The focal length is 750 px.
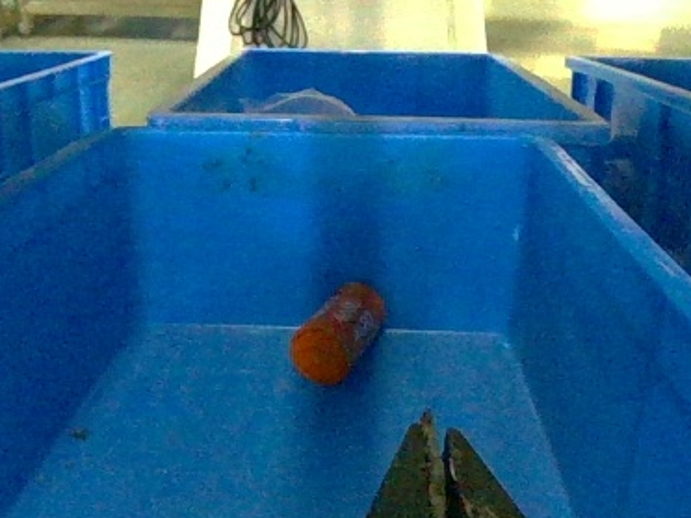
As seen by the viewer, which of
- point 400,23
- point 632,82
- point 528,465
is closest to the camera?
point 528,465

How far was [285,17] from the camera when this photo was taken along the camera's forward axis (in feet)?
3.82

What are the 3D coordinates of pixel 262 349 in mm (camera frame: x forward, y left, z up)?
(547, 61, -67)

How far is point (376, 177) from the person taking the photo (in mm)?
537

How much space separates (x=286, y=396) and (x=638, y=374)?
256 millimetres

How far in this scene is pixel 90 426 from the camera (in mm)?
463

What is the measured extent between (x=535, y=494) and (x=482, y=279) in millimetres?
189

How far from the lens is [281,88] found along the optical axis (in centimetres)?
97.3

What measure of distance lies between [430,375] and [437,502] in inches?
17.45

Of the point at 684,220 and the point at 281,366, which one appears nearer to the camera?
the point at 281,366

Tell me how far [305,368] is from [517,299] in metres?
0.16

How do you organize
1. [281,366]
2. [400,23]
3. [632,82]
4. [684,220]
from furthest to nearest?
1. [400,23]
2. [632,82]
3. [684,220]
4. [281,366]

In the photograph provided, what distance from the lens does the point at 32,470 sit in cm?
41.4

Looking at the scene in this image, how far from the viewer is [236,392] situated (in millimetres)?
498

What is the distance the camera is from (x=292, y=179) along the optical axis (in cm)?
53.9

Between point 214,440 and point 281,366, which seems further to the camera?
point 281,366

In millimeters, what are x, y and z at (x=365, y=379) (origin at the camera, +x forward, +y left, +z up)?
(513, -13, -84)

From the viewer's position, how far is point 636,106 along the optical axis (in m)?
0.76

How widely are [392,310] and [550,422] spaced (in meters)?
0.16

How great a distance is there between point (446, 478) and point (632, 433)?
241 millimetres

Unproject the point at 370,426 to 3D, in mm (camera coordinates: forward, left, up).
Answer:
(468, -16, -106)

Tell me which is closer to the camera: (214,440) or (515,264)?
(214,440)

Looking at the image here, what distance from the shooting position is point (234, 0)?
115.9 cm
